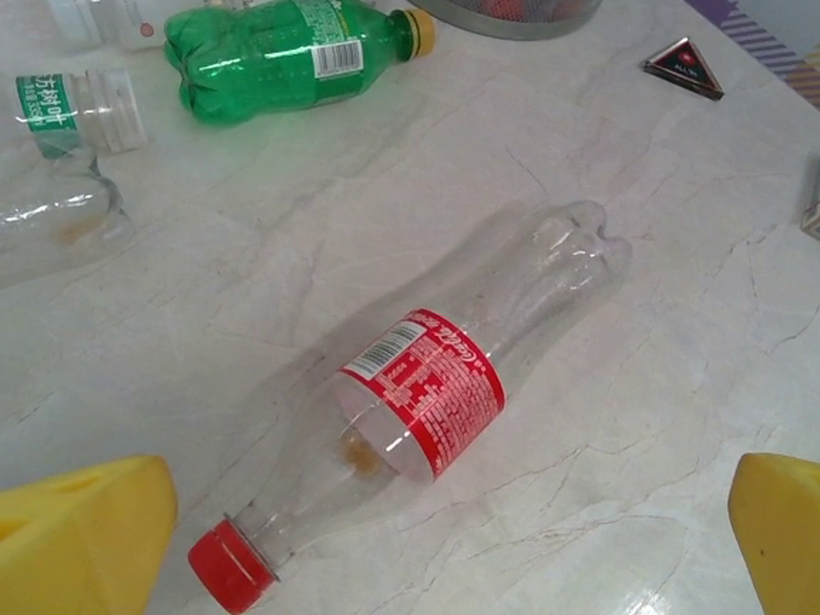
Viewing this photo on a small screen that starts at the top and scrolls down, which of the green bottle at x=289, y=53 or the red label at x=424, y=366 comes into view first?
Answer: the green bottle
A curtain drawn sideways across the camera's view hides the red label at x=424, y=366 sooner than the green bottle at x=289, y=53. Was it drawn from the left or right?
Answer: right
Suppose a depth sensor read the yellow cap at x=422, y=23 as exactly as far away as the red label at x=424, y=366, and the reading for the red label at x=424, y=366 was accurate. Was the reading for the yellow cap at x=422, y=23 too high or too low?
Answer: too low
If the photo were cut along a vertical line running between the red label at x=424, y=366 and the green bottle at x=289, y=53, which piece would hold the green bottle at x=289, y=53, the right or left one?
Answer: left
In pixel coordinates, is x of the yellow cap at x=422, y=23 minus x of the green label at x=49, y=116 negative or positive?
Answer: positive
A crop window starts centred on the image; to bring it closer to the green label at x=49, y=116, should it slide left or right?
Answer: left
